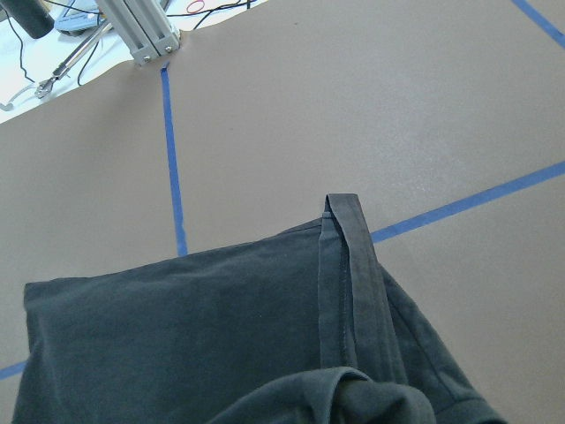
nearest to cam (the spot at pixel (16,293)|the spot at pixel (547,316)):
The spot at pixel (547,316).
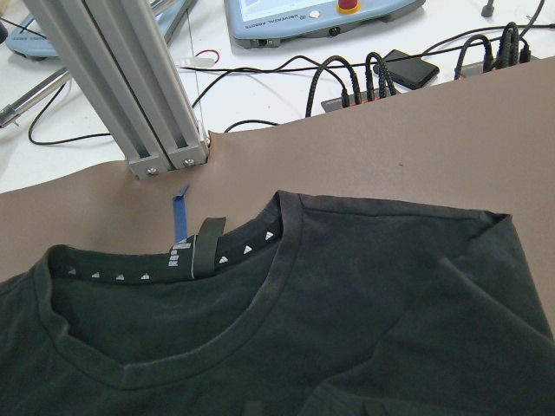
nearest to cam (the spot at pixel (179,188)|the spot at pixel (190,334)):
The spot at pixel (190,334).
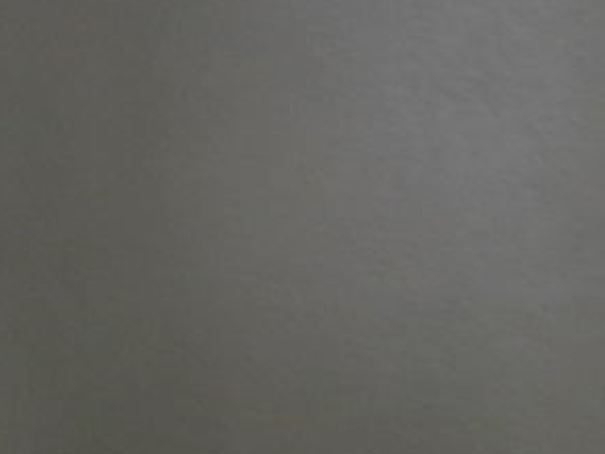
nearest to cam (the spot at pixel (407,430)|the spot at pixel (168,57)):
The spot at pixel (407,430).
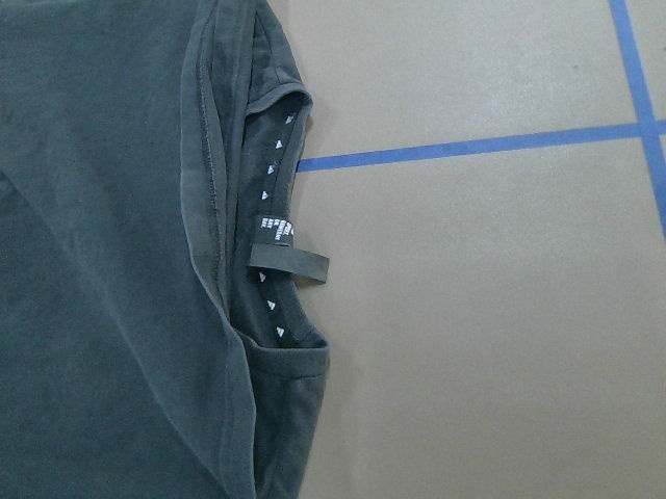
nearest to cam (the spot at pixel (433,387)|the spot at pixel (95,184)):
The spot at pixel (433,387).
